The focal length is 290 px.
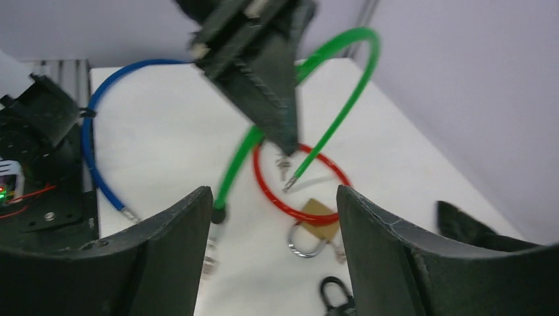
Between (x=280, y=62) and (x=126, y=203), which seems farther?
(x=126, y=203)

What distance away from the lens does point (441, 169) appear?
631mm

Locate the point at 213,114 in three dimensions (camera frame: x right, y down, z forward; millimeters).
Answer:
(-135, -93, 591)

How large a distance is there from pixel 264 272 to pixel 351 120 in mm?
422

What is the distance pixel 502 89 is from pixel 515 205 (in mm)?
237

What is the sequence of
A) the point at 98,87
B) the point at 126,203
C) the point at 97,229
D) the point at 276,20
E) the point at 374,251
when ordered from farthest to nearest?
the point at 98,87 > the point at 126,203 > the point at 97,229 > the point at 276,20 > the point at 374,251

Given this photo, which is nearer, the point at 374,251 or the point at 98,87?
the point at 374,251

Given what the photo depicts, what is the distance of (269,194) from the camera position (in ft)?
1.526

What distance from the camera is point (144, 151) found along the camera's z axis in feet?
1.616

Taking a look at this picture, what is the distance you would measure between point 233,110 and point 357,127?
288 millimetres

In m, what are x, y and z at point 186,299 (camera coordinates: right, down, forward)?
(-0.033, 0.052, 0.104)

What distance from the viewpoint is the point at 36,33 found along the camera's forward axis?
55.4 cm

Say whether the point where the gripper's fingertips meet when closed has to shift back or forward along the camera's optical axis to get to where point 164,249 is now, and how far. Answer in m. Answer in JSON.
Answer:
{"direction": "back", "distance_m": 0.067}

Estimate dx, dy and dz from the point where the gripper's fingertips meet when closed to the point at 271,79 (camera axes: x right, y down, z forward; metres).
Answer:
(-0.003, -0.073, 0.051)

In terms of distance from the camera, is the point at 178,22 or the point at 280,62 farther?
the point at 178,22

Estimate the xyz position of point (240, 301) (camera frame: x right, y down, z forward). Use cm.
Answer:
(-4.8, 18.5, 36.8)

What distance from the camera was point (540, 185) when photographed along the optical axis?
1.765 feet

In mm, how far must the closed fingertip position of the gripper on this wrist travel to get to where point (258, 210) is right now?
322

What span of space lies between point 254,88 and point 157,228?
0.137 metres

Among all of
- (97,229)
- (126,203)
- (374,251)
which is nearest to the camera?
(374,251)

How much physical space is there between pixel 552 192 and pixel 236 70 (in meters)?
0.640

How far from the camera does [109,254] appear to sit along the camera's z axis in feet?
0.197

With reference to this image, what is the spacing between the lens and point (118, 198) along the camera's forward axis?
0.420 metres

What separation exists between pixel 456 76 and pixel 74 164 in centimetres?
76.7

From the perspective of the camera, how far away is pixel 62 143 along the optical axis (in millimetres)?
393

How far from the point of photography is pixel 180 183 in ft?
1.526

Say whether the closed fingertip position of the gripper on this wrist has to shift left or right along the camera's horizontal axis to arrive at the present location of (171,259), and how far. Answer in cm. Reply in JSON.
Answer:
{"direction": "left", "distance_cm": 3.2}
